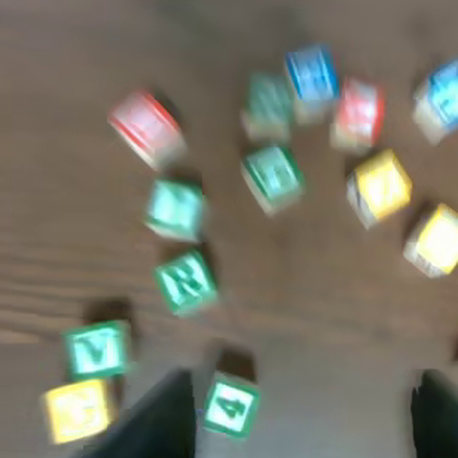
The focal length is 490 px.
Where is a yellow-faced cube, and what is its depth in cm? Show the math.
Location: (78, 402)
Edge pixels: (47, 418), (109, 403)
Span in pixels = sqrt((109 - 47)**2 + (418 - 403)**2) = 64 px
True span ~ 3.5 cm
Distance = focal length * true span / span in pixels = 490 * 3.5 / 64 = 26.8 cm
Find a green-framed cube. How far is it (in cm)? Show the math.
Location: (183, 275)
Edge pixels: (175, 258), (198, 308)
Span in pixels = sqrt((198 - 175)**2 + (308 - 258)**2) = 55 px
True span ~ 3.4 cm
Distance = focal length * true span / span in pixels = 490 * 3.4 / 55 = 30.3 cm
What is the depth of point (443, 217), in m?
0.333
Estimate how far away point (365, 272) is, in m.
0.349
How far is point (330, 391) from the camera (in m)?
0.331
